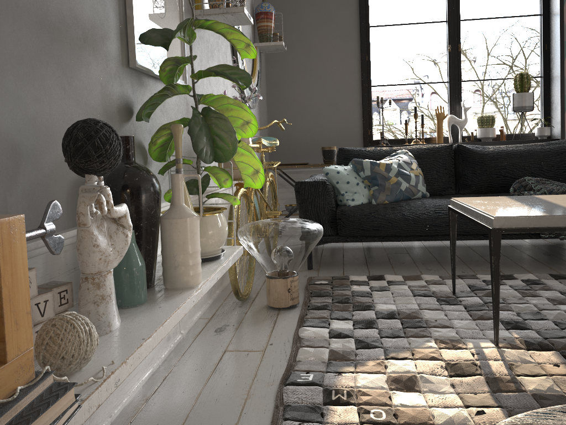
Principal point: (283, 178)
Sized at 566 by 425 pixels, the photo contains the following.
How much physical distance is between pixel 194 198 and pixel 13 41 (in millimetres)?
1340

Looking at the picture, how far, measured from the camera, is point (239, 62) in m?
3.45

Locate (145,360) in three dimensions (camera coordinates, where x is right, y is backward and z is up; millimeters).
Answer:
(-486, -1731, -642)

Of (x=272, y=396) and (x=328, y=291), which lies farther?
(x=328, y=291)

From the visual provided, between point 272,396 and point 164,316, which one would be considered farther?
point 272,396

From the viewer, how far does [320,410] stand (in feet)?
4.71

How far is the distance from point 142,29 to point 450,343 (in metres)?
1.65

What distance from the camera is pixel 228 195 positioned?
1.88m

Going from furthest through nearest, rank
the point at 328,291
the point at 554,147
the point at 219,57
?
the point at 554,147
the point at 219,57
the point at 328,291

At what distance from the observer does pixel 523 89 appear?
4529mm

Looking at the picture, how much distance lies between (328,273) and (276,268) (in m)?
0.81

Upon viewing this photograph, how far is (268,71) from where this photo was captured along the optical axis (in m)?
4.81

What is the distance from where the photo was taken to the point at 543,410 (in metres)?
0.80

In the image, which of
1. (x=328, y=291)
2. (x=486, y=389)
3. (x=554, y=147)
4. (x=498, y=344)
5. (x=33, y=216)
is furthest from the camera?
(x=554, y=147)

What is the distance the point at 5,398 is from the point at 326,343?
1424 millimetres

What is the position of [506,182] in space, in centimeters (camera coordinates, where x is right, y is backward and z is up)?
(160, -350, -3)

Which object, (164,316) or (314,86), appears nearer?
(164,316)

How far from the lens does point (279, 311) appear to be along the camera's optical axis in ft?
7.83

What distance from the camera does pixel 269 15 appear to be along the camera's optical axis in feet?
13.8

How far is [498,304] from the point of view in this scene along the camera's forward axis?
181 cm

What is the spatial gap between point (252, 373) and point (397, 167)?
6.62 ft

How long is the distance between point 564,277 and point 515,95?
2.33 meters

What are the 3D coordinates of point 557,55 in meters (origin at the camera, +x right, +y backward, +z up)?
(2.53, -4.50, 1.14)
